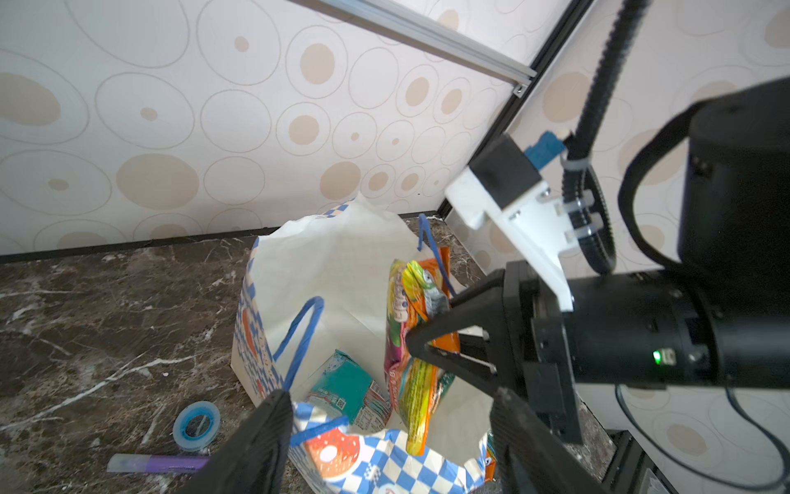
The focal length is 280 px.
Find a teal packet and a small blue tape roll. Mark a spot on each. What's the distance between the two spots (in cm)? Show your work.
Teal packet: pixel (347, 393), depth ≈ 43.2 cm
Small blue tape roll: pixel (198, 408), depth ≈ 35.7 cm
Gap in the image plane ≈ 18.1 cm
Depth gap = 43.2 − 35.7 = 7.5 cm
Straight-line distance = √(gap in the image plane² + depth gap²) = √(18.1² + 7.5²) = 19.6 cm
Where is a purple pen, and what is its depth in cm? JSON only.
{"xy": [124, 464], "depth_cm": 30.6}
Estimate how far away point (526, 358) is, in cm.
14.5
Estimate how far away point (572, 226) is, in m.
0.150
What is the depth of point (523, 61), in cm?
67.4
